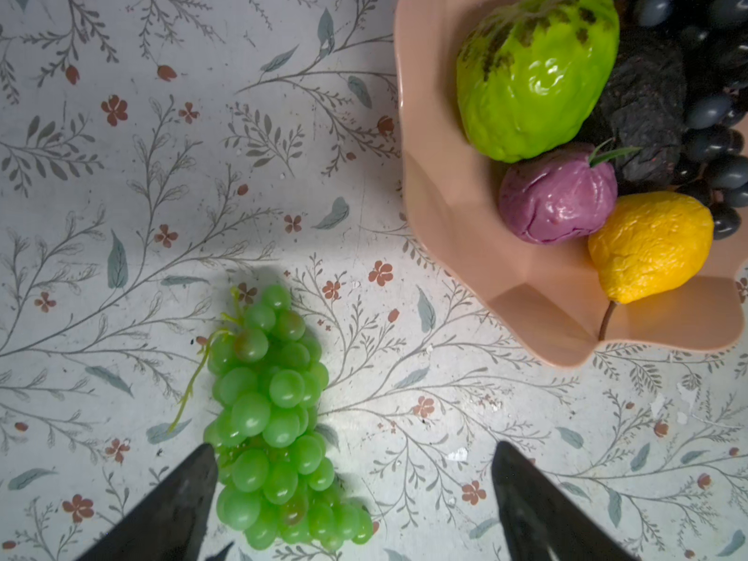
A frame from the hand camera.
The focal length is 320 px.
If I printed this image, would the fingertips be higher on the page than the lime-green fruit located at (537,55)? nope
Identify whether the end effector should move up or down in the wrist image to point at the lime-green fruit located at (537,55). up
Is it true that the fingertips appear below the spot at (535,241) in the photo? yep
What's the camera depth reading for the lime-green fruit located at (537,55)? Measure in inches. ~5.6 in
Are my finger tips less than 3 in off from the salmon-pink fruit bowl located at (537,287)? nope
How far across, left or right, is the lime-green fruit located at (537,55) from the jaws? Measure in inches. 3.3 in right
